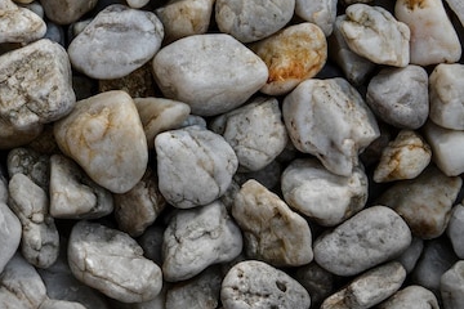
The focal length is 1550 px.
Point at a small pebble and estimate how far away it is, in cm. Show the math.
Pixel: (112, 263)
Edges: (70, 234), (157, 294)
Size in the image = √((157 - 70)² + (294 - 234)²) = 106 px
True size ≈ 3.6 cm
Distance from the camera = focal length · true size / size in the image = 1550 · 3.6 / 106 = 52.6 cm
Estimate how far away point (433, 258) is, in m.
0.547
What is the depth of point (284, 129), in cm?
54.4
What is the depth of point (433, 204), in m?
0.542
